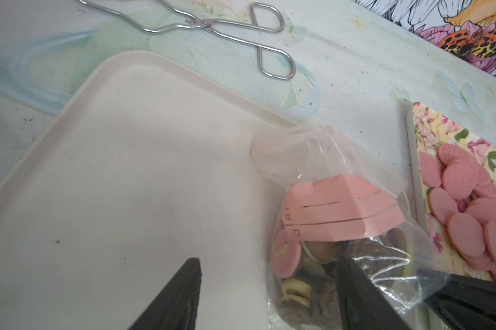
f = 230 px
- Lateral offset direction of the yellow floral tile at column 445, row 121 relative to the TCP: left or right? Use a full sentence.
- With respect to the fingers, the yellow floral tile at column 445, row 121 is located on the right.
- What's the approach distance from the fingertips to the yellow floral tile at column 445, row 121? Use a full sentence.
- The approach depth from the fingertips to the yellow floral tile at column 445, row 121 is about 26.0 centimeters.
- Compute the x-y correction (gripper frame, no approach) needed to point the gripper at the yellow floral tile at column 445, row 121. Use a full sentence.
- The sideways and vertical offset from the gripper's axis to the yellow floral tile at column 445, row 121 is 26.5 centimeters to the right and 4.2 centimeters down.
